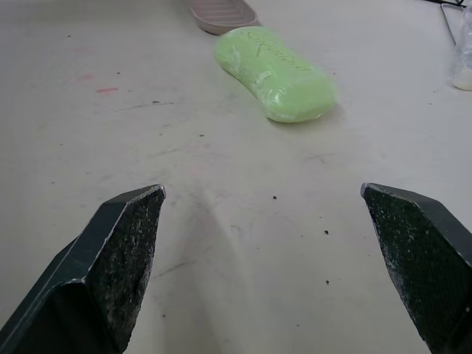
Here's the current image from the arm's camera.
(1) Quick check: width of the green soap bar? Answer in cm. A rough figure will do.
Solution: 4 cm
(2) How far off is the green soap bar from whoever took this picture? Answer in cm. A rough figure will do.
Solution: 16 cm
